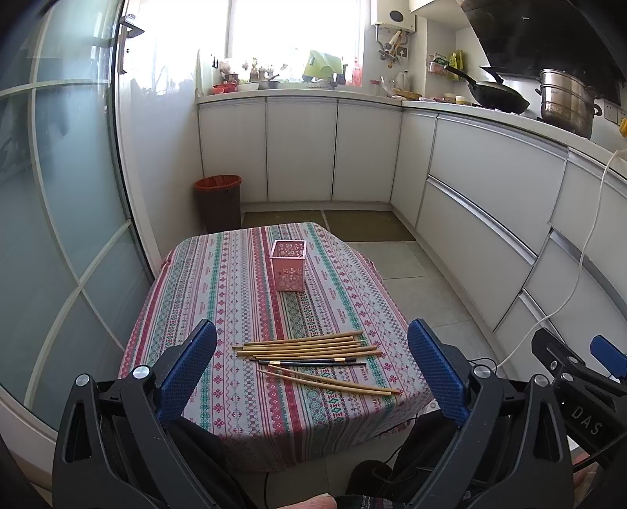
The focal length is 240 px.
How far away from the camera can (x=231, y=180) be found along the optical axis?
129.3 cm

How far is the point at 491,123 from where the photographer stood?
0.578m

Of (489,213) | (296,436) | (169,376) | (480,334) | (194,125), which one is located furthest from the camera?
(194,125)

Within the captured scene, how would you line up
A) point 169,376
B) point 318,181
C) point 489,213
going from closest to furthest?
point 169,376 → point 489,213 → point 318,181

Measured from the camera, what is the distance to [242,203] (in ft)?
4.853

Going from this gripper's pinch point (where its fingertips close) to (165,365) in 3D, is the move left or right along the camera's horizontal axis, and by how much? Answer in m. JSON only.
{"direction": "left", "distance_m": 0.056}

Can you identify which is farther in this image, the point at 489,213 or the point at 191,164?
the point at 191,164

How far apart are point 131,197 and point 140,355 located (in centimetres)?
38.6

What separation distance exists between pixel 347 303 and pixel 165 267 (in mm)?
537

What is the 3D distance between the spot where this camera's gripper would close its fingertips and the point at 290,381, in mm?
320

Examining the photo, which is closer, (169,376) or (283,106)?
(169,376)

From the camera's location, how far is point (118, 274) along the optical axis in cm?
44.1

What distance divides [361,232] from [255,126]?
0.871 meters

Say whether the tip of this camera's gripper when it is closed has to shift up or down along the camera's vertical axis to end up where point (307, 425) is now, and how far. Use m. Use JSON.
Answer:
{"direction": "down", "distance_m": 0.237}

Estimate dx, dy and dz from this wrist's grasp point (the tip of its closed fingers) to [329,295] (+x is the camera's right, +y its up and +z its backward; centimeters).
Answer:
(3.7, -6.1, -44.4)

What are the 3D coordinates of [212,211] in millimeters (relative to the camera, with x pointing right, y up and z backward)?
(-543, 236, -1188)

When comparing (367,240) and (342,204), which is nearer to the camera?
(367,240)

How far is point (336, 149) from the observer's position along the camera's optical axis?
134.4 cm

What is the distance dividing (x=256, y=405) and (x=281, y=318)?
0.681ft

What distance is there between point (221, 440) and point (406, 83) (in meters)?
2.176

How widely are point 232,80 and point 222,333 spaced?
184.2 cm

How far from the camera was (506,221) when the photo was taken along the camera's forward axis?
23.86 inches

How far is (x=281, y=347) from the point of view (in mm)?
443

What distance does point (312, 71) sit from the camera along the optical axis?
4.252 feet

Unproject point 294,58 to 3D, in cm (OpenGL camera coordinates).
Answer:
(-15.4, 155.3, -142.2)

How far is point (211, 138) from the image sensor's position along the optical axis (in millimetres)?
1205

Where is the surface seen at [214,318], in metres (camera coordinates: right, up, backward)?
(-0.223, -0.139, -0.494)
